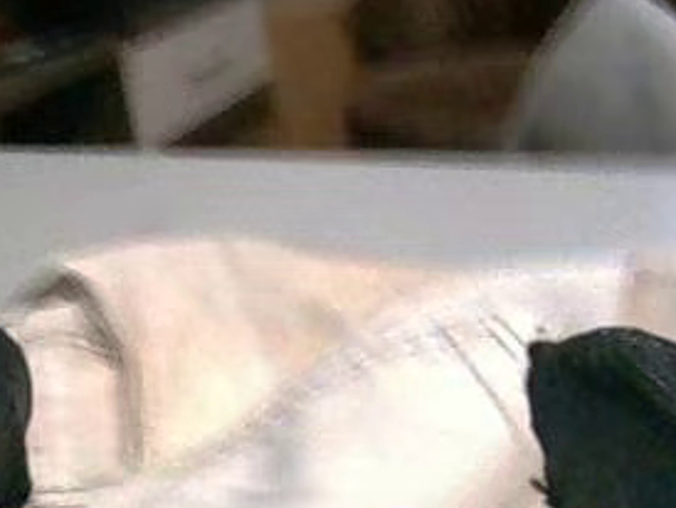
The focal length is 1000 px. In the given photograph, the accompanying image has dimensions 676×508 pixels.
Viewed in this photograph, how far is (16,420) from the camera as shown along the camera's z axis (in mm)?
95

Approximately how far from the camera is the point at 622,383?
0.091m

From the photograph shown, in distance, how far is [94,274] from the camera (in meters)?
0.417

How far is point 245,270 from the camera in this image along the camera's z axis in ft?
1.452

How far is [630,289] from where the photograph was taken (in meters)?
0.303

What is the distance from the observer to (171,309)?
412 mm

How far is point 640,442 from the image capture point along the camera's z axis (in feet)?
0.287

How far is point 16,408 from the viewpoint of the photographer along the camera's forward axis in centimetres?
9.6

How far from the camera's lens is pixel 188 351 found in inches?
15.76
